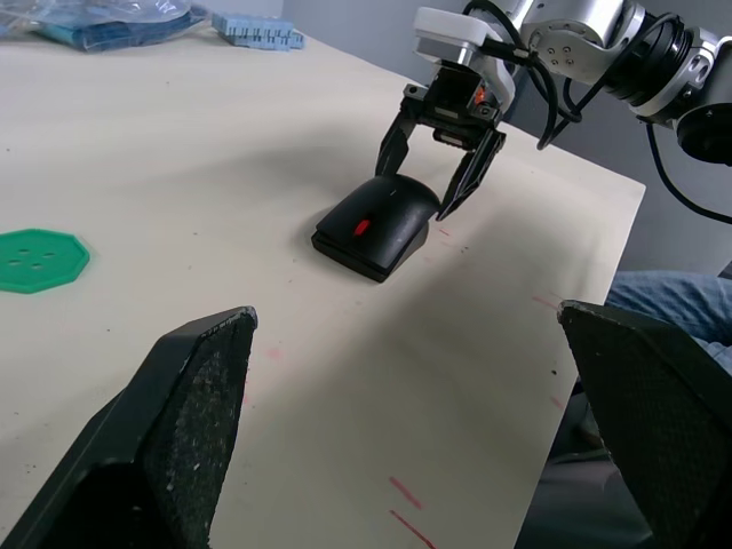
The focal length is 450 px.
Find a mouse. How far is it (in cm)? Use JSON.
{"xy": [378, 228], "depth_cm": 29.6}
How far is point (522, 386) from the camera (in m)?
0.240
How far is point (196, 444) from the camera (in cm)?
6.8
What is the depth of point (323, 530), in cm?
15.1
